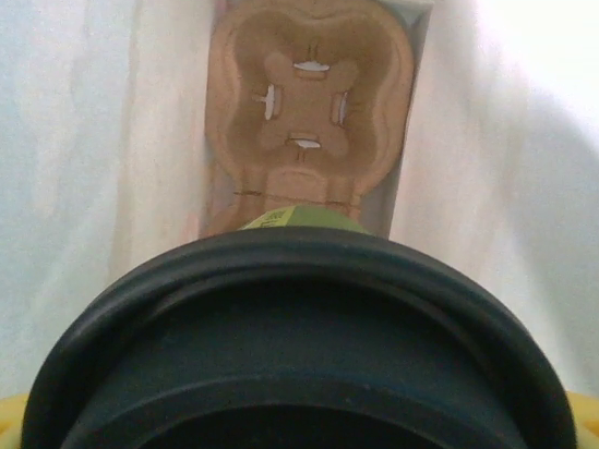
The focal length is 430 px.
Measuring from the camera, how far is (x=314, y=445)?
0.201ft

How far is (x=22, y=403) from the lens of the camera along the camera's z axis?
76 millimetres

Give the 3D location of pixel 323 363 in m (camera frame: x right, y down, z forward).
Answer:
(0.003, 0.019, 0.056)

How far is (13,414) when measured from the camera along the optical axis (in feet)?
0.245

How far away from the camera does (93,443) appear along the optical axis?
5.7cm

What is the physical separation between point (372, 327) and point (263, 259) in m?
0.020

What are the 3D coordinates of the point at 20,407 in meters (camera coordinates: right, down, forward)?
(-0.052, 0.034, 0.076)

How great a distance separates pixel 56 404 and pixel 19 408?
1.1 centimetres

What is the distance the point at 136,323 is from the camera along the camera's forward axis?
7.1 centimetres

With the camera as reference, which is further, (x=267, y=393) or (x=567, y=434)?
(x=567, y=434)

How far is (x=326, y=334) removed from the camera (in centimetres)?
6.2

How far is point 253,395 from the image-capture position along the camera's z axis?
0.180 feet

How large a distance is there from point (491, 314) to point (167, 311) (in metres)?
0.053

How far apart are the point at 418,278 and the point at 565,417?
38mm

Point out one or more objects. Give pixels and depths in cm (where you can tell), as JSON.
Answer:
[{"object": "brown cardboard cup carrier", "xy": [307, 95]}, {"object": "olive-green cup", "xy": [301, 217]}, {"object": "round black lid", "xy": [296, 378], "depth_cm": 5.5}]

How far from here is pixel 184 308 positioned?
0.071m
